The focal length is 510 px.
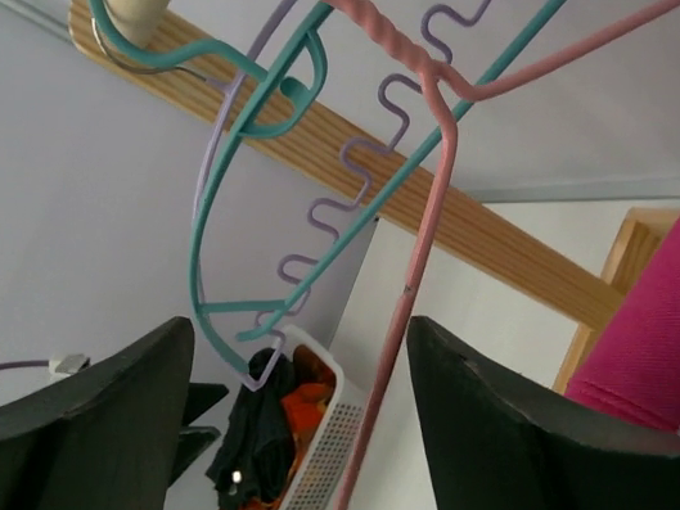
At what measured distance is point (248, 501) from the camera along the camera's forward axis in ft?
2.59

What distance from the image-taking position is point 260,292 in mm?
1021

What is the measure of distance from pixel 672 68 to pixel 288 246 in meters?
0.74

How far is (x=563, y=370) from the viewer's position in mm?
537

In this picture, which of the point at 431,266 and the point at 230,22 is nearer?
the point at 230,22

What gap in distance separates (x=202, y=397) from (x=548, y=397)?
54.5cm

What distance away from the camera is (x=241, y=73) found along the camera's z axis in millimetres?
288

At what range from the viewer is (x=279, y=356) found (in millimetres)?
781

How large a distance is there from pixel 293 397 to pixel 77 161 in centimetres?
53.7

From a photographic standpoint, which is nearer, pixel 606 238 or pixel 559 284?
pixel 559 284

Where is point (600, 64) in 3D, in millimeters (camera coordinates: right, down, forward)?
(233, -170, 458)

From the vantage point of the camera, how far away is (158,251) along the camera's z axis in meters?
0.91

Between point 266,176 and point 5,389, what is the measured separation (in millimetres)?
598

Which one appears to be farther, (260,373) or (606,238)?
(260,373)

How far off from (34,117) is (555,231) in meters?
0.82

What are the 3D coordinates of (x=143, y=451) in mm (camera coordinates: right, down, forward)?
(-39, 39, 98)

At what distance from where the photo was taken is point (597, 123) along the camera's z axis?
1.794 feet

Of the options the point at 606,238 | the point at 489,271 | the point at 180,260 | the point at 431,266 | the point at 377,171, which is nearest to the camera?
the point at 377,171

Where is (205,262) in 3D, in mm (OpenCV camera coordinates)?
(-260, 15, 957)

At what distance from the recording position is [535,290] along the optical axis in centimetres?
46.3

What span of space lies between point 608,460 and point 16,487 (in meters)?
0.07

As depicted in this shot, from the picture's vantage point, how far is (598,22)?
411mm

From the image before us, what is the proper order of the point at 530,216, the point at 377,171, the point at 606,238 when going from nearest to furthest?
the point at 377,171
the point at 606,238
the point at 530,216
